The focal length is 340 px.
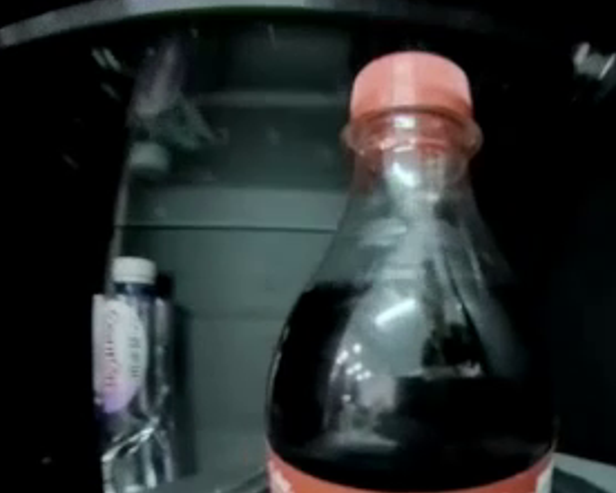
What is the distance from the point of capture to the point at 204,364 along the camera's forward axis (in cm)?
28.3

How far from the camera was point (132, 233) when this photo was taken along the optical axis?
306 millimetres

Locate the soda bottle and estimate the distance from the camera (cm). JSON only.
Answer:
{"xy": [411, 469], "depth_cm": 4.8}

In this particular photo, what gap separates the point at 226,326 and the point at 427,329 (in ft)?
0.833

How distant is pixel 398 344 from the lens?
55 millimetres

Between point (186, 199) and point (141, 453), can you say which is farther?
point (186, 199)

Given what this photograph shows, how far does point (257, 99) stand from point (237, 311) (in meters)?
0.196

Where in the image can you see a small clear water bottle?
(132, 371)

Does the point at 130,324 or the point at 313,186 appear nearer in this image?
the point at 130,324

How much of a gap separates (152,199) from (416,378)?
0.310m

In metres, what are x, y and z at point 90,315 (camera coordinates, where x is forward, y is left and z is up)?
(0.247, 0.167, -0.047)

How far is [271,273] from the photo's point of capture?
11.68 inches

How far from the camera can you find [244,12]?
10.63 inches

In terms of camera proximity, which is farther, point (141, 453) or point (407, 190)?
point (141, 453)

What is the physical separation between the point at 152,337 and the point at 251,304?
0.083 m

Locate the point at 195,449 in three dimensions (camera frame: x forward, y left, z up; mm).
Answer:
(269, 107, -172)

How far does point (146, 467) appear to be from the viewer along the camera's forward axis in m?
0.237

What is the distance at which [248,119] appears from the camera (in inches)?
12.72

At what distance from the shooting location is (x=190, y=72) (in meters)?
0.316
